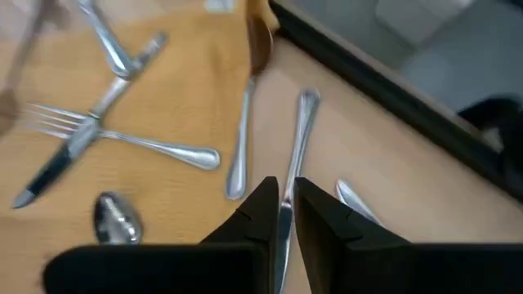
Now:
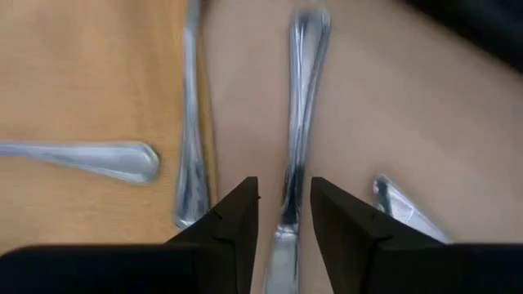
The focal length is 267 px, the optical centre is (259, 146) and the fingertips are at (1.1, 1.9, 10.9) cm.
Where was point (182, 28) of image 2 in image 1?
[243, 91]
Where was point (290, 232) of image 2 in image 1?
[289, 205]
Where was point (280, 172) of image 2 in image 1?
[286, 173]
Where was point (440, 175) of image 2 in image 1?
[375, 183]
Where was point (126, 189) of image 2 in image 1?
[199, 173]
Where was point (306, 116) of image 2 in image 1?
[302, 144]
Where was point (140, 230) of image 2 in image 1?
[205, 196]
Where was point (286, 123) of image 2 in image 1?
[292, 147]
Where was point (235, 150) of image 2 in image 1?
[263, 158]
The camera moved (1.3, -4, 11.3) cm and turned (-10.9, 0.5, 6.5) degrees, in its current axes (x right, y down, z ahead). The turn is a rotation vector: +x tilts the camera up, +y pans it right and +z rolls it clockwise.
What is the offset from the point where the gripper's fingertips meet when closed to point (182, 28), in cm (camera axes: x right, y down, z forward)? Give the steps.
Match in image 1: (243, 91)
Lens distortion: small
Without the rotation = (243, 91) rotated by (10.9, -0.5, -6.5) degrees = (230, 38)
Parallax in x = 230 − 182 = 48 px
Pixels from centre = 230 − 259 = -29 px
Depth = (focal length × move right − pixels from centre × move ahead) ÷ parallax = (267 × 1.3 − (-29) × 11.3) ÷ 48 = (347.1 − (-327.7)) ÷ 48 = 674.8 ÷ 48 = 14.1 cm
Right of the camera = (x − centre x) × depth ÷ focal length = (182 − 259) × 14.1 ÷ 267 = -4.1 cm
Down from the camera = (y − centre y) × depth ÷ focal length = (28 − 146) × 14.1 ÷ 267 = -6.2 cm
From the fingertips = (right, down, depth) − fingertips = (-4.1, -6.2, 14.1) − (1.1, 1.9, 10.9) = (-5.2, -8.1, 3.2) cm
If I closed now, would that point be between the fingertips? no
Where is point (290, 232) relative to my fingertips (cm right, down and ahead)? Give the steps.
Match in image 1: (289, 205)
Lens distortion: small
Without the rotation = (289, 205) rotated by (10.9, -0.5, -6.5) degrees = (289, 150)
Parallax in y = 150 − 232 = -82 px
Pixels from centre = 150 − 146 = 4 px
Depth = (focal length × move down − pixels from centre × move ahead) ÷ parallax = (267 × (-4) − 4 × 11.3) ÷ (-82) = (-1068 − 45.2) ÷ (-82) = -1113.2 ÷ (-82) = 13.6 cm
Right of the camera = (x − centre x) × depth ÷ focal length = (290 − 259) × 13.6 ÷ 267 = 1.6 cm
Down from the camera = (y − centre y) × depth ÷ focal length = (232 − 146) × 13.6 ÷ 267 = 4.4 cm
From the fingertips = (right, down, depth) − fingertips = (1.6, 4.4, 13.6) − (1.1, 1.9, 10.9) = (0.5, 2.5, 2.7) cm
If I closed now, would that point be between the fingertips? no
